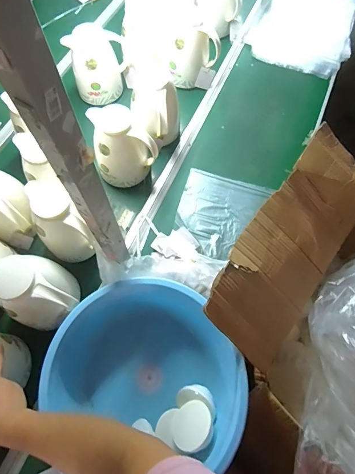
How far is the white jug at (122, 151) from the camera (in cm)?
84.9
